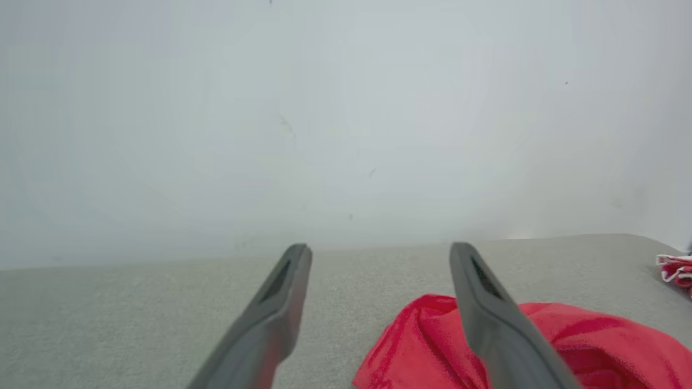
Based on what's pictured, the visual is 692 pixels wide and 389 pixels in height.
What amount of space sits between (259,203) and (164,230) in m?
0.155

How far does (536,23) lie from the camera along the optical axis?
1.988 feet

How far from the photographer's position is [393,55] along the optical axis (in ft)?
1.852

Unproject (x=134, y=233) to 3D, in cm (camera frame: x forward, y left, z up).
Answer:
(57.9, 33.8, -6.2)

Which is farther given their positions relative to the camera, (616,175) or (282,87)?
(616,175)

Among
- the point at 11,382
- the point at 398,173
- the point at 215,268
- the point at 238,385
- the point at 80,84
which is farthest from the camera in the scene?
the point at 398,173

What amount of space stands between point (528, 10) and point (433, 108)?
0.235 metres

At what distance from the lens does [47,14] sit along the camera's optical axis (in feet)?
1.407

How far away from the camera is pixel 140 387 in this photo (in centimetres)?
22.1

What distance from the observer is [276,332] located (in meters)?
0.076

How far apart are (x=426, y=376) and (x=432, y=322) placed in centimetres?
4.2

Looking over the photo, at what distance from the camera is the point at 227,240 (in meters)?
0.633

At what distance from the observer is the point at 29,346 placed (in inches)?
9.62

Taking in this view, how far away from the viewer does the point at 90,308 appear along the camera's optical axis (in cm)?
28.5

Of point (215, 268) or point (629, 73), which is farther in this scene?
point (629, 73)

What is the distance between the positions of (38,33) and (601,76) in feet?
3.085

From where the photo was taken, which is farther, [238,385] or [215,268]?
[215,268]

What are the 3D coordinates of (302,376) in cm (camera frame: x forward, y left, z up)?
(23.7, 2.9, -12.3)

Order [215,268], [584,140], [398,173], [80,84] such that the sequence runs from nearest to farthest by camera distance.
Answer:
[215,268], [80,84], [398,173], [584,140]

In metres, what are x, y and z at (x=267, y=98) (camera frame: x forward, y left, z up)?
(0.543, 0.119, 0.144)

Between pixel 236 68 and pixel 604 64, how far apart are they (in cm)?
71.3

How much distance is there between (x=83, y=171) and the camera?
519mm

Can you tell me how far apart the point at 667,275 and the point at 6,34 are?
2.836 feet
